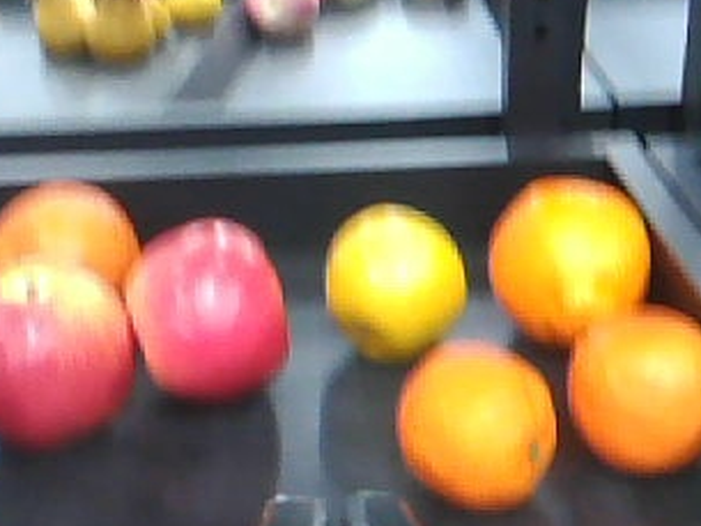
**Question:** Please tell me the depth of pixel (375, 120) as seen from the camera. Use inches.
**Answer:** Approximately 34.3 inches.

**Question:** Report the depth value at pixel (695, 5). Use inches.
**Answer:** The depth is 31.6 inches.

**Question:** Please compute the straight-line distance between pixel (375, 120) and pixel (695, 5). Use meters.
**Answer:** Around 0.238 meters, point to point.

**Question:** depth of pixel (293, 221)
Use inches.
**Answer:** 31.5 inches from the camera.

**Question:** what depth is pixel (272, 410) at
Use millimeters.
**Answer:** I'd estimate 629 millimeters.

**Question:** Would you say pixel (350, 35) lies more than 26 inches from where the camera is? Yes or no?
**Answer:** Yes.

